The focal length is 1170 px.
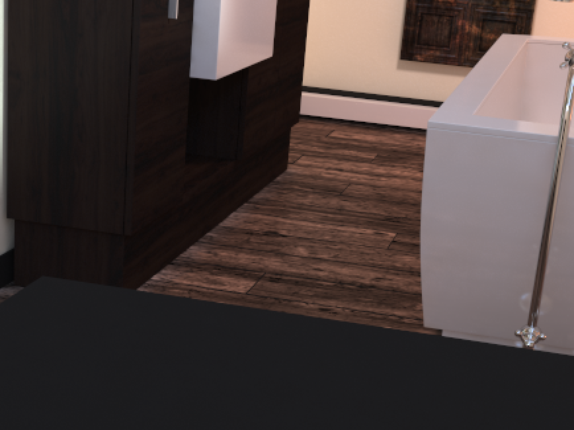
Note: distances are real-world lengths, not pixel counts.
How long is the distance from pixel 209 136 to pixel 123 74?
1.10 metres

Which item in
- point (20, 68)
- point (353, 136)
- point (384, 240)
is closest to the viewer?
point (20, 68)

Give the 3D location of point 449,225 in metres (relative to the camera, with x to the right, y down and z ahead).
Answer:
(0.38, 0.03, 2.75)

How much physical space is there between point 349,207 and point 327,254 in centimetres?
63

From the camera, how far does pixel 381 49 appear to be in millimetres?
6108

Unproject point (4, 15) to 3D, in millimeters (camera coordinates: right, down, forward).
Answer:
(-734, -520, 3095)

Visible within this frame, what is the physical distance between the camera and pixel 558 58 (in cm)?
451

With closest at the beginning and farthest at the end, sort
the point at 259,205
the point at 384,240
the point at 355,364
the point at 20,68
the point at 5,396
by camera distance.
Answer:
the point at 5,396 < the point at 355,364 < the point at 20,68 < the point at 384,240 < the point at 259,205

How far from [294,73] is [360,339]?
12.3 ft

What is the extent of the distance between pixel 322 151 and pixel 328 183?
1.96 ft

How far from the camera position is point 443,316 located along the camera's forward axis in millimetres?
2926

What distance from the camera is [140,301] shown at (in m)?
1.04

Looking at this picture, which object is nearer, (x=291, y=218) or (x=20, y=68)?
(x=20, y=68)

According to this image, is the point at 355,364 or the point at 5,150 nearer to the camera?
the point at 355,364

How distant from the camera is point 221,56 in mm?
3441

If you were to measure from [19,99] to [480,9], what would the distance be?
3.28 metres

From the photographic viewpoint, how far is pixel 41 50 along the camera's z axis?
309cm

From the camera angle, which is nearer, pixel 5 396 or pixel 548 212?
pixel 5 396

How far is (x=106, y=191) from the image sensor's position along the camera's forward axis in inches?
124

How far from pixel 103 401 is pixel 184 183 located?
294cm

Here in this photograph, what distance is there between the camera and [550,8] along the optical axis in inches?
230

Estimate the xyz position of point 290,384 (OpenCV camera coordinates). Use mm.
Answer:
(3, 128, 889)

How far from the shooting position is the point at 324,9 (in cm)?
613
